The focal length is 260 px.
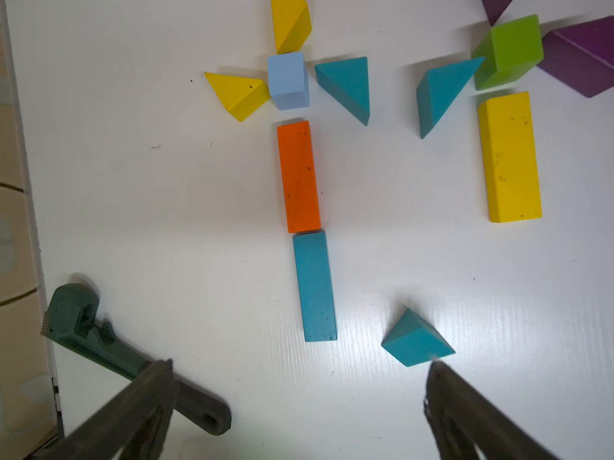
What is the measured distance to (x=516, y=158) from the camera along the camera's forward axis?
0.200 metres

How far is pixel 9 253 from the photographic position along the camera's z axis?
1.037ft

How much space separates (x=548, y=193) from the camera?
0.688 feet

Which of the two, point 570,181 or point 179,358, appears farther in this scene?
point 179,358

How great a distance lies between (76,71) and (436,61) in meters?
0.361

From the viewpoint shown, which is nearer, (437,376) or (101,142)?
(437,376)

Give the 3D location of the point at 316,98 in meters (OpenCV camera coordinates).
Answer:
(0.008, -0.112, 0.233)

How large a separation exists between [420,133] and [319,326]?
17.8 centimetres

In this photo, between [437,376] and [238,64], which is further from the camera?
[238,64]

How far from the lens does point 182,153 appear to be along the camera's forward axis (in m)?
0.254

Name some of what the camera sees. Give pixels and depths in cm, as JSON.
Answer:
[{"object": "teal wedge", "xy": [416, 342], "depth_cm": 20.2}]

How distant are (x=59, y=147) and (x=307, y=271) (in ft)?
0.996

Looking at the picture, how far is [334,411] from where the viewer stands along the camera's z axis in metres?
0.242

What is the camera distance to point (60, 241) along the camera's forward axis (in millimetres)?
281

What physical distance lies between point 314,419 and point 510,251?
0.728 feet

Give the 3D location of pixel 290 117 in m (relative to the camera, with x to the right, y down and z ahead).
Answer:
(-0.016, -0.098, 0.237)

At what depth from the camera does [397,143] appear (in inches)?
8.84

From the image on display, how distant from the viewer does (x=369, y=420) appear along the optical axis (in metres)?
0.238
